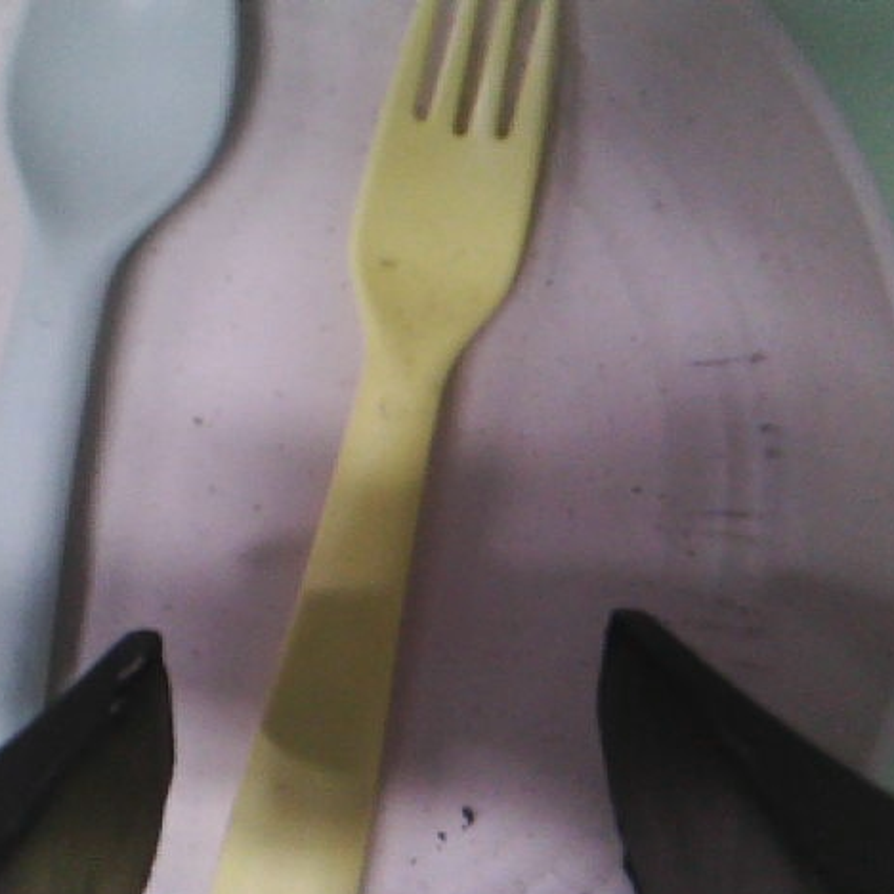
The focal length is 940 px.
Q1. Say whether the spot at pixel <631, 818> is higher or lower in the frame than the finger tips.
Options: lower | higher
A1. lower

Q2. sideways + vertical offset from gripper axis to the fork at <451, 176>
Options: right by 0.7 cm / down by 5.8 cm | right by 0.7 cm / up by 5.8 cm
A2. right by 0.7 cm / up by 5.8 cm

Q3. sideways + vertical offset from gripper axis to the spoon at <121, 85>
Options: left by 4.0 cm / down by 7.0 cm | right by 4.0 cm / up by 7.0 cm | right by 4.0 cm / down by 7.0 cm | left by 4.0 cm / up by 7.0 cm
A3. left by 4.0 cm / up by 7.0 cm

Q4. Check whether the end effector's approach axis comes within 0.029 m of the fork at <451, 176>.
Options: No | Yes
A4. No

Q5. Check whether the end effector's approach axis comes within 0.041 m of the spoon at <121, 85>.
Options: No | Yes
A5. No

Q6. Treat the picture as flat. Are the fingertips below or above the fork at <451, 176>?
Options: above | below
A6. below

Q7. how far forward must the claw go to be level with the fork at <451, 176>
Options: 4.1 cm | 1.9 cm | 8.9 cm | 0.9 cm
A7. 4.1 cm

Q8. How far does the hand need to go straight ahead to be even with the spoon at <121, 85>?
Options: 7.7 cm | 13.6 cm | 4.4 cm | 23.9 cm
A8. 4.4 cm

